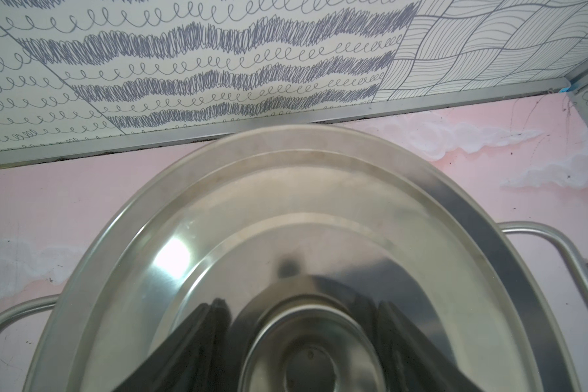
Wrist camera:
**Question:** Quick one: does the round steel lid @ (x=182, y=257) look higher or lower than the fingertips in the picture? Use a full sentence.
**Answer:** The round steel lid @ (x=182, y=257) is higher in the picture.

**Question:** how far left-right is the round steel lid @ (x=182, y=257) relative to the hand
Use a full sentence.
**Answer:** The left-right offset of the round steel lid @ (x=182, y=257) with respect to the end effector is 6.6 cm to the left.

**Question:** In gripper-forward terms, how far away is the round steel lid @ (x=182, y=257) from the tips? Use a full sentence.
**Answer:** Along the gripper's pointing direction, the round steel lid @ (x=182, y=257) lies ahead of the fingertips by 3.6 cm.

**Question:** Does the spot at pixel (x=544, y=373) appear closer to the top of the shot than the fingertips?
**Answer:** No.

